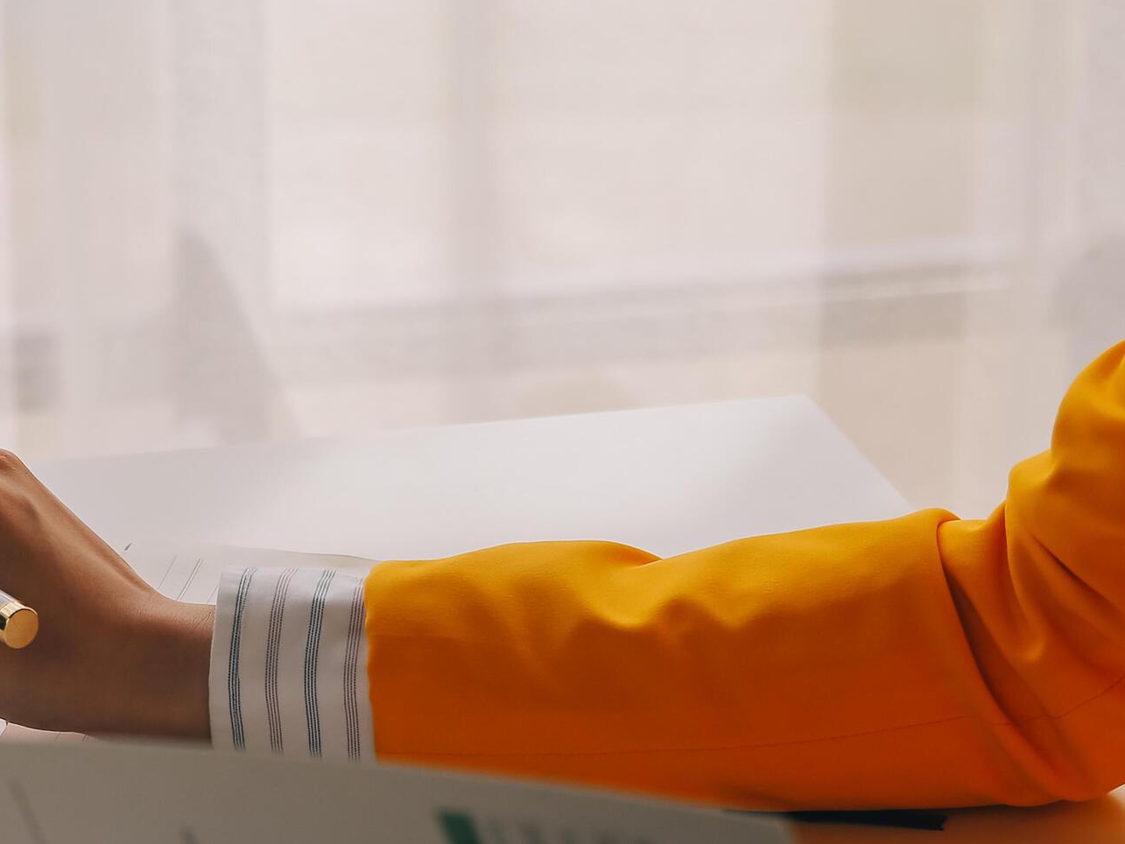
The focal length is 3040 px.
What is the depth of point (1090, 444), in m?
1.016
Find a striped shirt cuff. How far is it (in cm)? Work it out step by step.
Pixel: (291, 662)
Endpoints: (275, 567), (309, 755)
Span in pixels = √((309 - 275)² + (755 - 567)²) = 191 px
Real span ≈ 6.4 cm
Depth = focal length · real span / span in pixels = 3040 · 6.4 / 191 = 101.9 cm
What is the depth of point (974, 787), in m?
1.012
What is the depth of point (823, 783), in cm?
101.4
